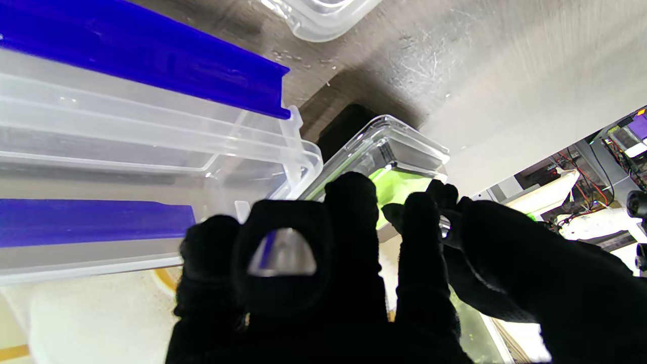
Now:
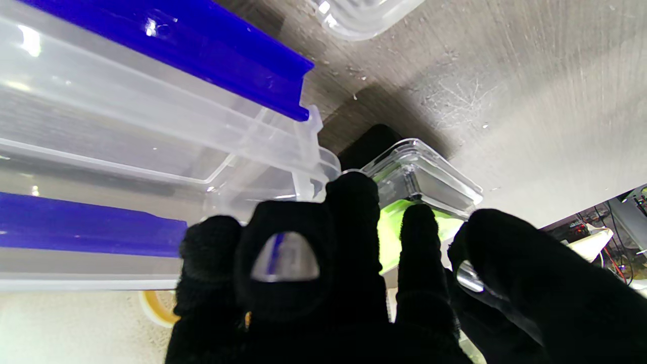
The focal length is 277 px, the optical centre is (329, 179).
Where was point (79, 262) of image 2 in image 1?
[109, 249]
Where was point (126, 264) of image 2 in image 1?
[147, 247]
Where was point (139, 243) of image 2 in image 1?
[155, 229]
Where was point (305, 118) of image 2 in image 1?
[287, 117]
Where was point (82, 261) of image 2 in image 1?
[111, 249]
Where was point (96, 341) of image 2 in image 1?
[119, 316]
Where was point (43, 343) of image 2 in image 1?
[73, 323]
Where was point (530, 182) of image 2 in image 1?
[494, 138]
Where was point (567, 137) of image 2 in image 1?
[522, 96]
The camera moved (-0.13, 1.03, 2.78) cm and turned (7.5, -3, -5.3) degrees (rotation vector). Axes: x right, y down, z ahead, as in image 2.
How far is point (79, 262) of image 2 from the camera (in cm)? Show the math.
Same point in image 1: (109, 249)
Lens distortion: small
With the camera's turn undone = (109, 249) rotated by (-7.5, 3, 5.3) degrees = (117, 265)
Parallax in x = 117 − 79 = 38 px
Pixels from centre = 117 − 329 = -212 px
Depth = (focal length × move right − pixels from centre × move ahead) / parallax = (277 × (-0.13) − (-212) × 2.78) / 38 = (-36.01 − (-589.36)) / 38 = 553.35 / 38 = 14.6 cm
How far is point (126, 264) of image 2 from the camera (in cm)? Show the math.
Same point in image 1: (147, 247)
Lens distortion: small
With the camera's turn undone = (147, 247) rotated by (-7.5, 3, 5.3) degrees = (154, 267)
Parallax in x = 154 − 126 = 28 px
Pixels from centre = 154 − 329 = -175 px
Depth = (focal length × move right − pixels from centre × move ahead) / parallax = (277 × (-0.13) − (-175) × 2.78) / 28 = (-36.01 − (-486.5)) / 28 = 450.49 / 28 = 16.1 cm
